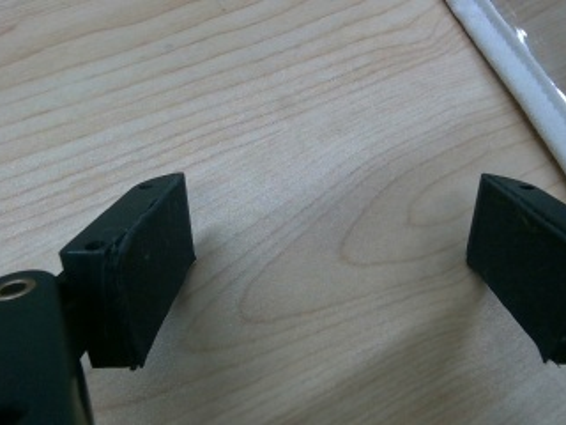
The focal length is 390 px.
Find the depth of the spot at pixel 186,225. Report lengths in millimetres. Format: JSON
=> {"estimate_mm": 92}
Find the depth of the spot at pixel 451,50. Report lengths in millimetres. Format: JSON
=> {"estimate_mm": 132}
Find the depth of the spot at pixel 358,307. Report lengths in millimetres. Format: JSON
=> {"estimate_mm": 98}
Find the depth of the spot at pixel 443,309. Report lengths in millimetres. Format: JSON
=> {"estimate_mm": 97}
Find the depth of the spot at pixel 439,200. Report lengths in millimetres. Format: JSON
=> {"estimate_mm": 109}
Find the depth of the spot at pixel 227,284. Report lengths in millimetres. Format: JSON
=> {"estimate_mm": 102}
